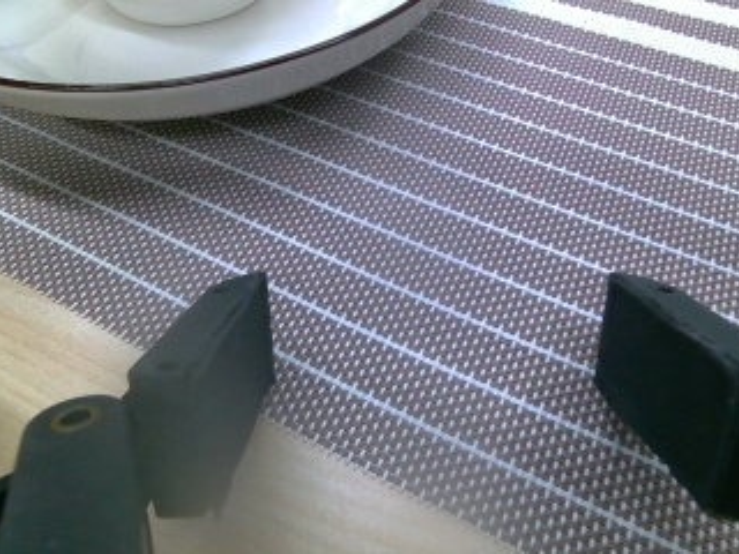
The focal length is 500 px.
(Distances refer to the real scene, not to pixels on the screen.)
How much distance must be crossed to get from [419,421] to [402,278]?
0.109ft

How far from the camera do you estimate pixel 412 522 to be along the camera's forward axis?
0.09m

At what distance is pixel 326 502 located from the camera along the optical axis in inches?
3.71

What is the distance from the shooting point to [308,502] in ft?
0.31

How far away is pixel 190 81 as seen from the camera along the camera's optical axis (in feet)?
0.34

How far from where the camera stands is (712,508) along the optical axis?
0.212 ft

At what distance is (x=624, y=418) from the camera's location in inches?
3.51

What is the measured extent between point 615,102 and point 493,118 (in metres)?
0.04

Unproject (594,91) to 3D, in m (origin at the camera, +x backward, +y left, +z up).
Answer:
(-0.146, -0.067, 0.055)

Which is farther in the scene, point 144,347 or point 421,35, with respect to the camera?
point 421,35

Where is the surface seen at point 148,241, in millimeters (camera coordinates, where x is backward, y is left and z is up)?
(-126, 54, 9)

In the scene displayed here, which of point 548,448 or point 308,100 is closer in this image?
point 548,448

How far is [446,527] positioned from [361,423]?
0.98 inches

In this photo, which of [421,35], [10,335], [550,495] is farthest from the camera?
[421,35]

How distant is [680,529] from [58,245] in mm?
148

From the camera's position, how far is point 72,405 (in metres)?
0.06

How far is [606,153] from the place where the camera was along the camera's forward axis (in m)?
0.13

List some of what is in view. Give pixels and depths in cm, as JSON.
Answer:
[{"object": "placemat", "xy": [548, 208], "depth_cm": 12.5}]
